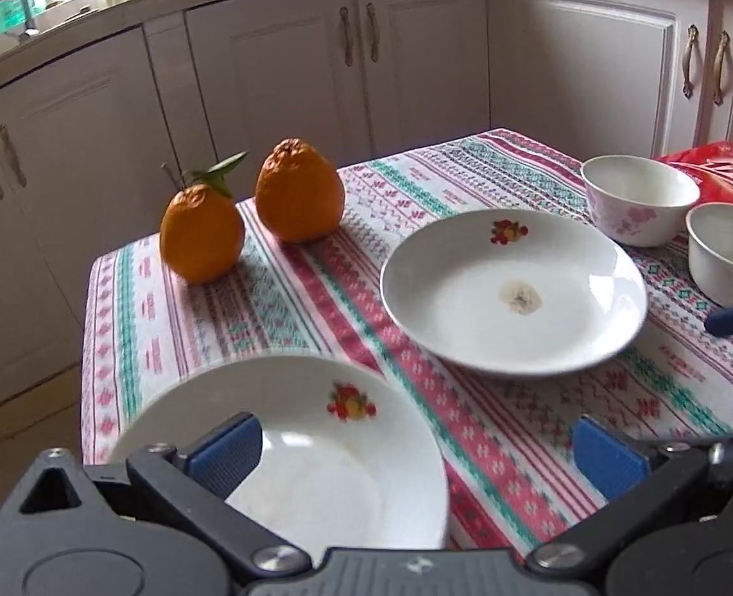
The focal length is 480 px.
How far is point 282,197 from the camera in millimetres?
399

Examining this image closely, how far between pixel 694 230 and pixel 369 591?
37.6 cm

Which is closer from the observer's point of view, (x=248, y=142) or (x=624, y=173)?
(x=624, y=173)

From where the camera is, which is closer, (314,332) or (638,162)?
(314,332)

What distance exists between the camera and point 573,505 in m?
0.208

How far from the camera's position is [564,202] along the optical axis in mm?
447

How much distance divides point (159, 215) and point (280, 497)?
914mm

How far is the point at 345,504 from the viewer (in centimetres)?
23.0

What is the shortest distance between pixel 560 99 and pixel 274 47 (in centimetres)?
67.1

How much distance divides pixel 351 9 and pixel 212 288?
0.842 m

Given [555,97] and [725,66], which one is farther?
[555,97]

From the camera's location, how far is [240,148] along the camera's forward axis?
101.3 centimetres

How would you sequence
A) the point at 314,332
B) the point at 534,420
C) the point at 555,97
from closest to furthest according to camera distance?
the point at 534,420 → the point at 314,332 → the point at 555,97

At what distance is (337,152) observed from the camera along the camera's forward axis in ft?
3.709

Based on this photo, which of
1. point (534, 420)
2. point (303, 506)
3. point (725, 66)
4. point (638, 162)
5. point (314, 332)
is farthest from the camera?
point (725, 66)

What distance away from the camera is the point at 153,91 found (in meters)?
0.850

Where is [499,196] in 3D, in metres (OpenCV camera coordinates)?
(0.134, -0.104, 0.468)

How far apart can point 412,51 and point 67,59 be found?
2.608ft

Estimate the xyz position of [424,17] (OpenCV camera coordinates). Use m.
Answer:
(0.125, -0.689, 1.023)

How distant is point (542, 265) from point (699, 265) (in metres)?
0.127

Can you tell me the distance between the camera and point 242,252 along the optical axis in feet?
1.461

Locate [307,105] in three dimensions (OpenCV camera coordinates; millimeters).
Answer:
(-142, -440, 1030)

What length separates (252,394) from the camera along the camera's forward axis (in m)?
0.267
